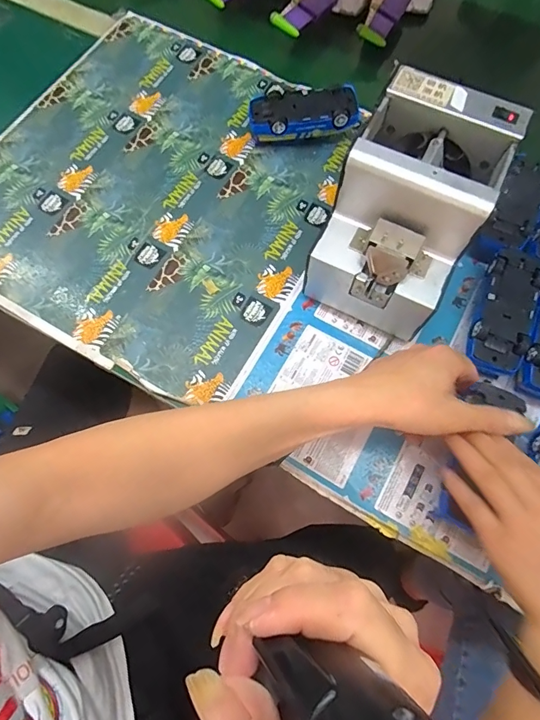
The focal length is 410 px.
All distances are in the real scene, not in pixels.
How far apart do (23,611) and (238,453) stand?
278 millimetres

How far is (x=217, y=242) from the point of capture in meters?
0.48

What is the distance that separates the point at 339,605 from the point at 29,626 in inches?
14.88

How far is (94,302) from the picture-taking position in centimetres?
45.3

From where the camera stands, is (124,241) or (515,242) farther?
(124,241)

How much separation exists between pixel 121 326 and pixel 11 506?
0.22 metres

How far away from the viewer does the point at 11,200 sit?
19.63 inches

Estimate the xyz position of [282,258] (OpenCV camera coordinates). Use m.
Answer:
(0.014, -0.116, 0.471)

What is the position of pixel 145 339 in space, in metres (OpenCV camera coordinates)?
(-0.134, -0.022, 0.440)

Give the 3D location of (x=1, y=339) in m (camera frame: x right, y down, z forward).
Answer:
(-0.789, -0.062, 1.205)

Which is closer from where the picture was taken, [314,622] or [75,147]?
[314,622]

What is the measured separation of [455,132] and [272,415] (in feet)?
0.97

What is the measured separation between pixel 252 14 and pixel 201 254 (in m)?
0.51

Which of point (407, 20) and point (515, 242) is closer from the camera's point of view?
point (515, 242)

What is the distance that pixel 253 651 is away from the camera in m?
0.17

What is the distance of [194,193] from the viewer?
1.645 feet

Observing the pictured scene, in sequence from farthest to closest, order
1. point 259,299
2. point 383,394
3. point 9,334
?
point 9,334
point 259,299
point 383,394

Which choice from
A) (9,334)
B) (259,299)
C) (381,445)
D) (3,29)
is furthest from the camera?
(9,334)

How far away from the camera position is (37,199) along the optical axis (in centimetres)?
49.7

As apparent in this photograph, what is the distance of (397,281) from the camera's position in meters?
0.36

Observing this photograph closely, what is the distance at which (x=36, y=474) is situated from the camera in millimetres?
279

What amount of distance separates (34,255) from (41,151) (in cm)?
15.2

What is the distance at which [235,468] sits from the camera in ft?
1.06
